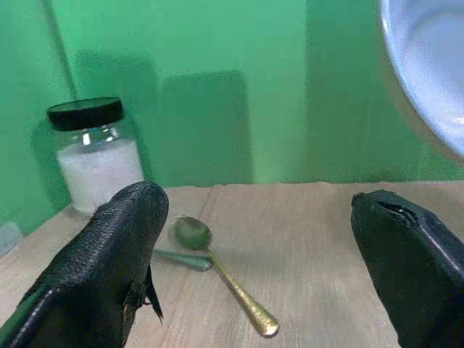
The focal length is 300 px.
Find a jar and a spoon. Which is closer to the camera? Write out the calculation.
Jar: at (96, 145), depth ≈ 38.1 cm
Spoon: at (192, 233), depth ≈ 33.6 cm
Compare the depths: 33.6 < 38.1
Answer: spoon
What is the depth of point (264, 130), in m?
0.427
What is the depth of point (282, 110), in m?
0.413
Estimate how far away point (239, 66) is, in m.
0.398
